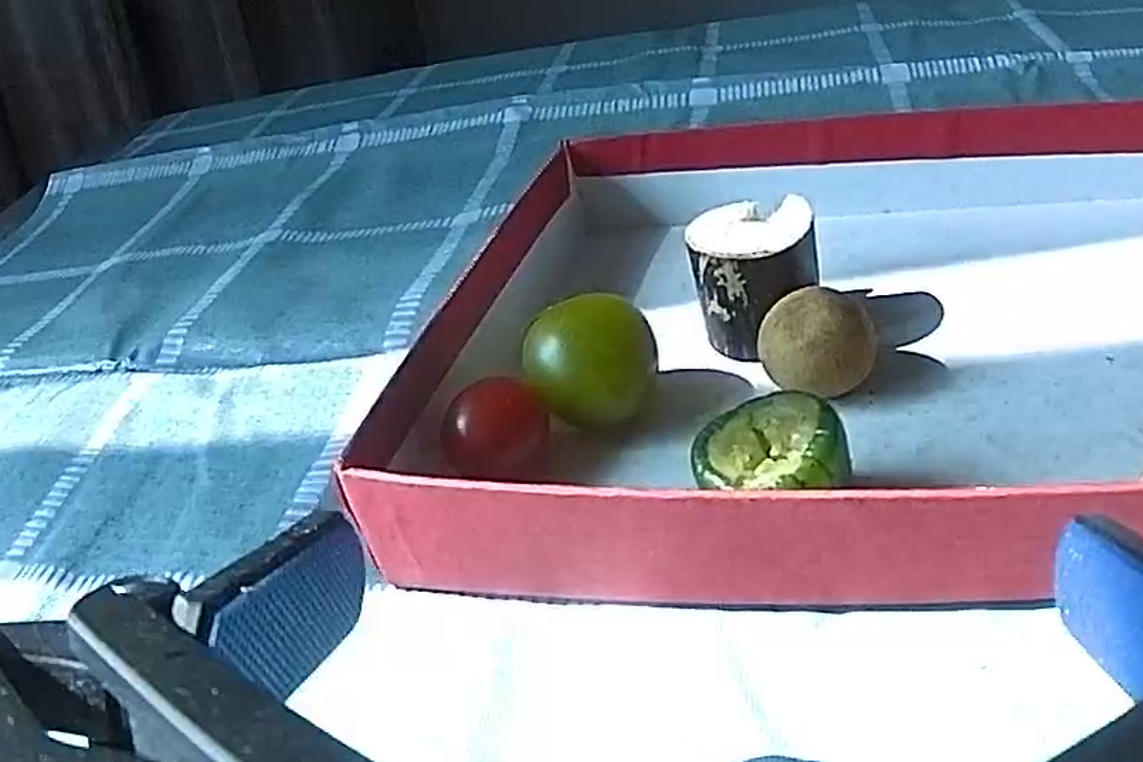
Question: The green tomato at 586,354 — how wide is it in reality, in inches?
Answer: 1.3 in wide.

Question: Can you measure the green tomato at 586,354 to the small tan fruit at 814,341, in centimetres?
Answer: Around 5.5 cm.

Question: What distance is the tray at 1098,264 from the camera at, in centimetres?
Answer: It's 30.8 cm away.

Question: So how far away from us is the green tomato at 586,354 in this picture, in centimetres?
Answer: Maybe 25.5 cm.

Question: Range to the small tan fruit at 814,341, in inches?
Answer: 10.1 in.

